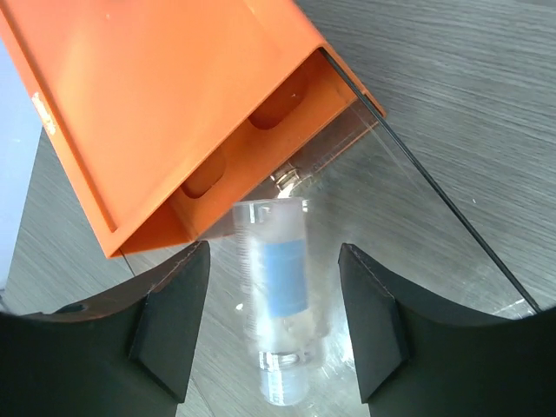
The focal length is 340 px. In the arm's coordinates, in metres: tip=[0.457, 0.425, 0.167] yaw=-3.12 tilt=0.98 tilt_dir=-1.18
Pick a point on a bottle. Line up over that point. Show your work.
Bottle: pixel (271, 236)
Spot straight below the gripper: (357, 232)
Error right in the image: about -0.016 m
Error up in the image: about 0.003 m
Image right, in the arm's axes = (cos(yaw), sin(yaw)) = (cos(-3.12), sin(-3.12)) = (-1.000, -0.022)
Image up, in the arm's axes = (-sin(yaw), cos(yaw)) = (0.022, -1.000)
Move = error right * image right + error up * image up = -0.016 * (-1.000, -0.022) + 0.003 * (0.022, -1.000) = (0.016, -0.003) m
New position = tip + move = (0.457, 0.425) + (0.016, -0.003) = (0.473, 0.422) m
Distance to move = sqrt(0.016^2 + (-0.003)^2) = 0.016 m
Lined up to begin with (within 0.02 m)? 0.016 < 0.02, so yes
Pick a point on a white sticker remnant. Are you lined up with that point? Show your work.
White sticker remnant: pixel (45, 116)
Spot straight below the gripper: (357, 232)
Error right in the image: about -0.158 m
Error up in the image: about 0.075 m
Image right, in the arm's axes = (cos(yaw), sin(yaw)) = (cos(-3.12), sin(-3.12)) = (-1.000, -0.022)
Image up, in the arm's axes = (-sin(yaw), cos(yaw)) = (0.022, -1.000)
Move = error right * image right + error up * image up = -0.158 * (-1.000, -0.022) + 0.075 * (0.022, -1.000) = (0.160, -0.072) m
New position = tip + move = (0.457, 0.425) + (0.160, -0.072) = (0.617, 0.353) m
Distance to move = sqrt(0.160^2 + (-0.072)^2) = 0.175 m
Lined up (within 0.02 m)? 0.175 >= 0.02, so no
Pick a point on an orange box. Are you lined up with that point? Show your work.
Orange box: pixel (172, 104)
Spot straight below the gripper: (357, 232)
Error right in the image: about -0.054 m
Error up in the image: about 0.069 m
Image right, in the arm's axes = (cos(yaw), sin(yaw)) = (cos(-3.12), sin(-3.12)) = (-1.000, -0.022)
Image up, in the arm's axes = (-sin(yaw), cos(yaw)) = (0.022, -1.000)
Move = error right * image right + error up * image up = -0.054 * (-1.000, -0.022) + 0.069 * (0.022, -1.000) = (0.056, -0.068) m
New position = tip + move = (0.457, 0.425) + (0.056, -0.068) = (0.513, 0.357) m
Distance to move = sqrt(0.056^2 + (-0.068)^2) = 0.088 m
Lined up (within 0.02 m)? 0.088 >= 0.02, so no
